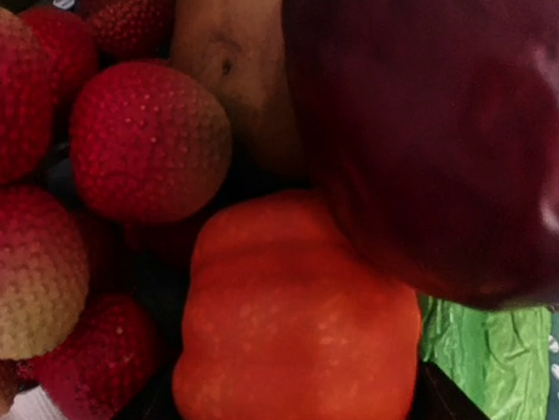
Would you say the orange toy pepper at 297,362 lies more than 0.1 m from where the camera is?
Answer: nope
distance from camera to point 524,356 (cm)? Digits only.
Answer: 10.9
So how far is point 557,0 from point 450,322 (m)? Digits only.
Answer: 0.084
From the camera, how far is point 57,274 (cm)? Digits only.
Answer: 7.1
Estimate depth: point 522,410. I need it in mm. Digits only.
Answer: 108
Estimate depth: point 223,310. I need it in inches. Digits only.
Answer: 3.0
